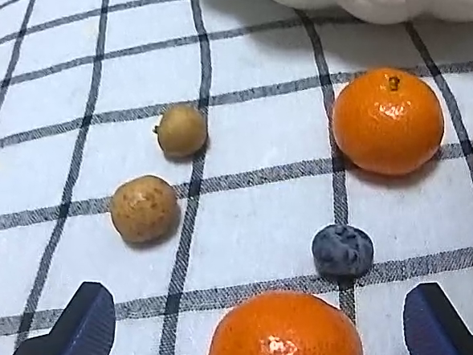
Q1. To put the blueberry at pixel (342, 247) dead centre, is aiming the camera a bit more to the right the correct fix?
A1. Yes.

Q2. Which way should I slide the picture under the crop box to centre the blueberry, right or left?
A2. Left.

